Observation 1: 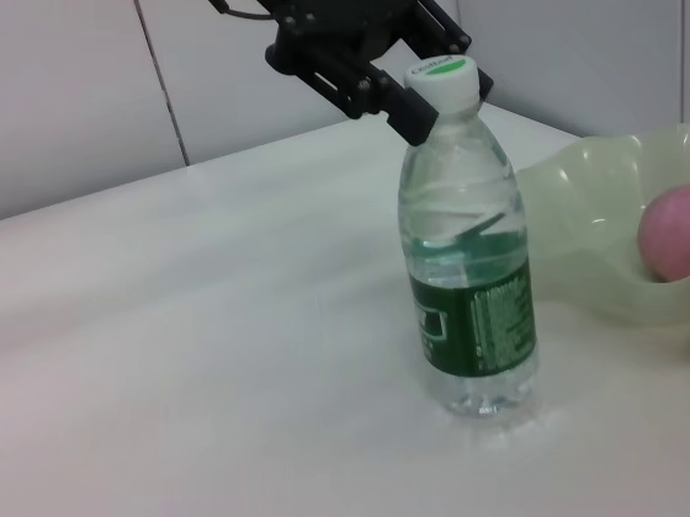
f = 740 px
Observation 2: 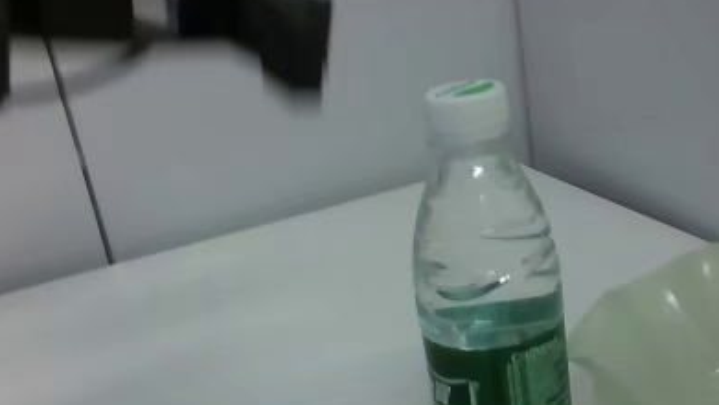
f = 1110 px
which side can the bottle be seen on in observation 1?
Right.
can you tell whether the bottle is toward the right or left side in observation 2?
Right.
